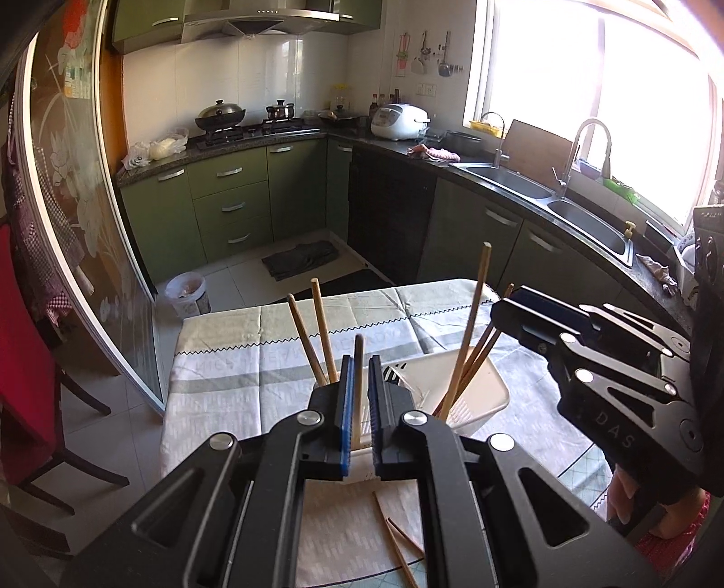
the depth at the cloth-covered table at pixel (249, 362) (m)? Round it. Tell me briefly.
Somewhere near 0.4 meters.
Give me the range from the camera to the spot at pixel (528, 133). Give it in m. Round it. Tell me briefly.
1.0 meters, roughly.
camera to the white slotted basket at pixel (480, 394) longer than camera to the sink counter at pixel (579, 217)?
No
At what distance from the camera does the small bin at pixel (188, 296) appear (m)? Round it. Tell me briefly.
Around 1.2 meters.
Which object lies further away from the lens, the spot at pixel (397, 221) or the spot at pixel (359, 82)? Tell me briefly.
The spot at pixel (359, 82) is the farther one.
